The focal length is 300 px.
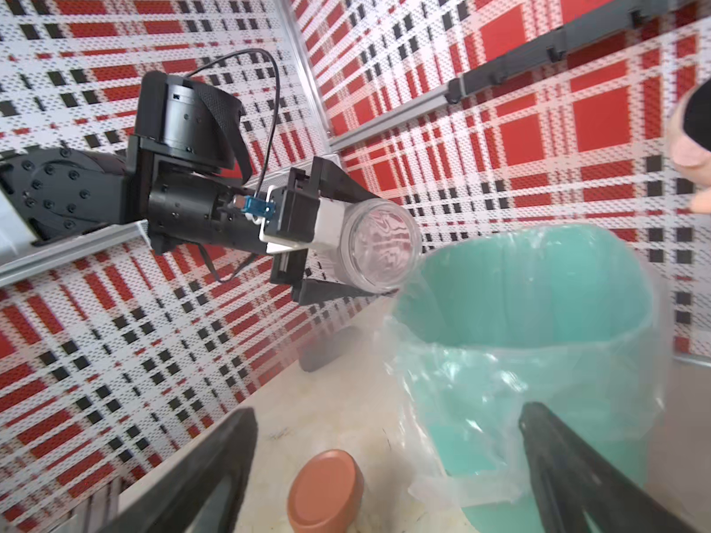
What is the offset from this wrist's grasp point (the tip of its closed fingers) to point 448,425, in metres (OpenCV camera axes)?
(0.063, 0.066, 0.132)

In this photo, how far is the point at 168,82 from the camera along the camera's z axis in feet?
0.826

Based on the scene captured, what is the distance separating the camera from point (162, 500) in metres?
0.065

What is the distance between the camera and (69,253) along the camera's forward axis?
0.590m

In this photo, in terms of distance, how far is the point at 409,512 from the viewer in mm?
380

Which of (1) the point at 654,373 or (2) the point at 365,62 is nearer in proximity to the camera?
(1) the point at 654,373

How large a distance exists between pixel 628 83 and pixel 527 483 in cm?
45.9

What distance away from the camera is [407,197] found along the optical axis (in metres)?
0.754

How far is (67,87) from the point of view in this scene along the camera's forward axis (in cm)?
58.5

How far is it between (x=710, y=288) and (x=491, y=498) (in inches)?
17.73

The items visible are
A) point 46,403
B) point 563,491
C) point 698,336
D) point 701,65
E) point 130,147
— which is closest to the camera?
point 563,491

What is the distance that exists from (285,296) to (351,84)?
53.6 cm

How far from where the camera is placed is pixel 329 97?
0.803m

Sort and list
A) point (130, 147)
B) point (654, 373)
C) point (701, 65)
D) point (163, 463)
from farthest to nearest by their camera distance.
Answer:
point (163, 463), point (701, 65), point (130, 147), point (654, 373)

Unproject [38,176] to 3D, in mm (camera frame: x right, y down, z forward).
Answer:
(-230, -62, 244)

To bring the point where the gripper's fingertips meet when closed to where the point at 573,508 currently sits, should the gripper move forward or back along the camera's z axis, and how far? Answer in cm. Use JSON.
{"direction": "back", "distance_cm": 2.1}

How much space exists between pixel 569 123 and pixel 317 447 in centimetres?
64.2

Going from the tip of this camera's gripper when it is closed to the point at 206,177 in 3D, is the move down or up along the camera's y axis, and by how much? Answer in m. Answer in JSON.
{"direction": "up", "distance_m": 0.125}

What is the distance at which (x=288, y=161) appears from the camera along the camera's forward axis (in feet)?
2.698

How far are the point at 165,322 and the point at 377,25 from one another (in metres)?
0.738

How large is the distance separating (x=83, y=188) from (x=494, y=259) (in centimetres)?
41.4

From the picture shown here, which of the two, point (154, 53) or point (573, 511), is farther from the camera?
point (154, 53)

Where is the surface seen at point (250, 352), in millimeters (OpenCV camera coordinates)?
(-264, 207, 808)

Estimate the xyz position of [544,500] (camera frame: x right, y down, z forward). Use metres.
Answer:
(0.053, 0.061, 0.079)

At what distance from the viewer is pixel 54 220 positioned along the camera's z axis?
0.832 feet

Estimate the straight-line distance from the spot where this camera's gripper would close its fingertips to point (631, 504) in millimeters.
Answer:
60
